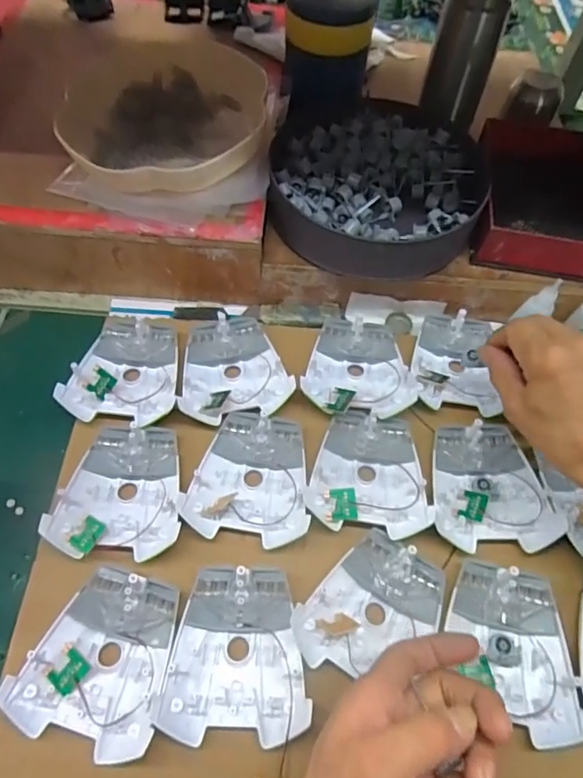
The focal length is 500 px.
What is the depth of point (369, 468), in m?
0.412
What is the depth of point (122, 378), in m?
0.450
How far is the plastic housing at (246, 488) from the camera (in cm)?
41.7
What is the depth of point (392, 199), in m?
0.490
